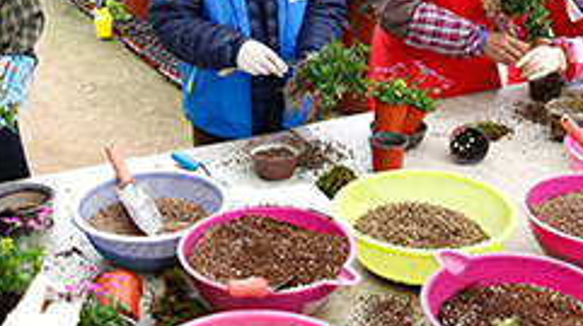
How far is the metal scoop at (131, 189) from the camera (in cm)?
209.8
